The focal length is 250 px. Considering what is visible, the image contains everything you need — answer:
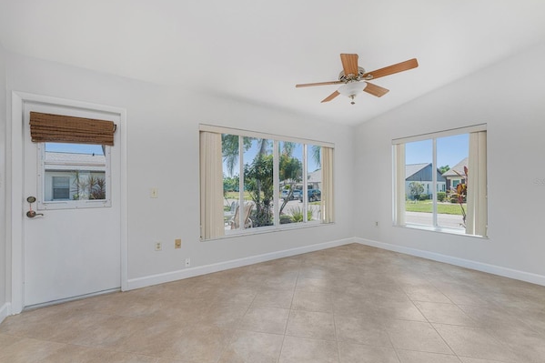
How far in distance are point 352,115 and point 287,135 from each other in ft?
4.64

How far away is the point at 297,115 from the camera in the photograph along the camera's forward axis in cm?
457

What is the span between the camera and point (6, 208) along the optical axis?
241cm

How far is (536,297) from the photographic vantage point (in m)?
2.74

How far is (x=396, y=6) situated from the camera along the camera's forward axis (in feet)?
7.50

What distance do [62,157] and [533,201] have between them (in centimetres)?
573

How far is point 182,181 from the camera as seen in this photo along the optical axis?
338 centimetres

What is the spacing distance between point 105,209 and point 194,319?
1.68 metres

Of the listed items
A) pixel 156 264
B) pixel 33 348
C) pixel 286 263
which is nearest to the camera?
pixel 33 348

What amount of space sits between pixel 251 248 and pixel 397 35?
3406 mm

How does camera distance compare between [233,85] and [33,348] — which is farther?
[233,85]

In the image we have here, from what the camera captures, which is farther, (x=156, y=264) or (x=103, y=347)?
(x=156, y=264)

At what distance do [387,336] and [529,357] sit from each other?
3.14ft

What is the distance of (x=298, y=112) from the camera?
4.45 metres

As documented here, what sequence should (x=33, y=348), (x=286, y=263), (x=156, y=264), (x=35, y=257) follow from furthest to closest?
(x=286, y=263), (x=156, y=264), (x=35, y=257), (x=33, y=348)

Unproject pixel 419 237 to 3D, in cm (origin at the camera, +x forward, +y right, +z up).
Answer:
(434, 262, -100)

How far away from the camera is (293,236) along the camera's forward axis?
4.47 meters

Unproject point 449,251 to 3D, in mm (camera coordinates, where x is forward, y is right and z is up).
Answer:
(3954, 2856, -1134)

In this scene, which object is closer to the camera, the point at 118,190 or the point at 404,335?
the point at 404,335

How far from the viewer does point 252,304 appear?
8.58ft

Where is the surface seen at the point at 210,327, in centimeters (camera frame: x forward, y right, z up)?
(219, -55, -130)

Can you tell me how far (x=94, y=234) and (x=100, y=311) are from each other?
0.85 metres

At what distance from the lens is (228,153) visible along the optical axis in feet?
12.9
